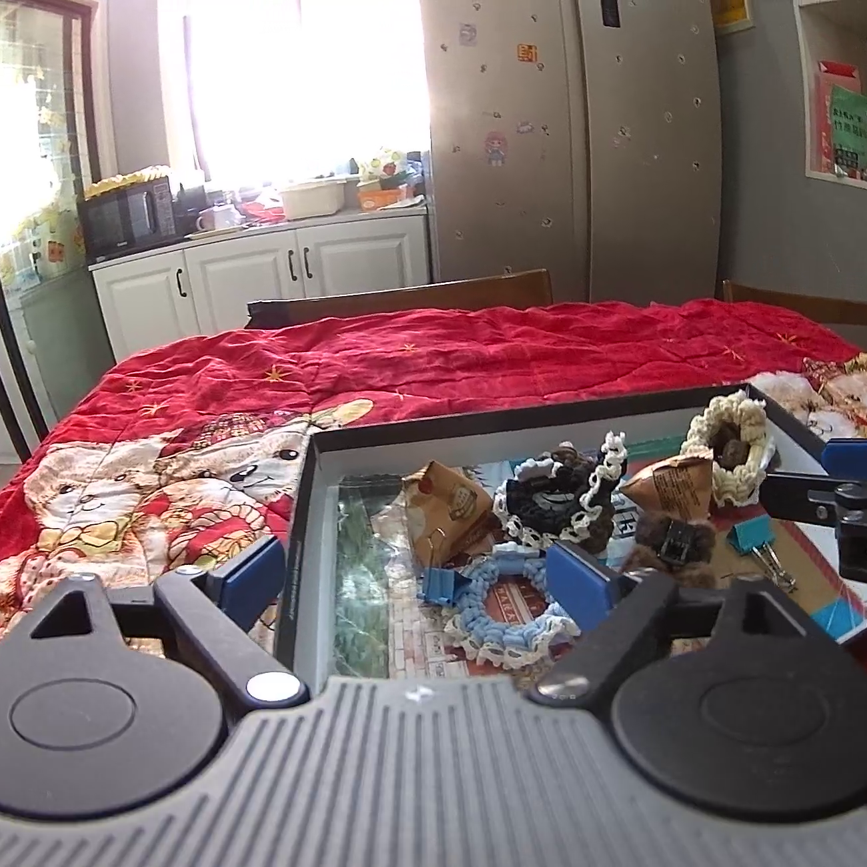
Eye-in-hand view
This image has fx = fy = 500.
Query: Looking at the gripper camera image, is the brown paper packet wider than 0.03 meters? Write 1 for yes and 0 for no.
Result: 1
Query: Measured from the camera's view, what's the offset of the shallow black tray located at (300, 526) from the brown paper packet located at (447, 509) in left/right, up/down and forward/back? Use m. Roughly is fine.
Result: 0.07 meters to the left, 0.01 meters down and 0.00 meters forward
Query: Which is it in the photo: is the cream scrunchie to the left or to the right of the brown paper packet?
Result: right
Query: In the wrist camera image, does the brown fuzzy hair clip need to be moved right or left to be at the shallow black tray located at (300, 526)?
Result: left
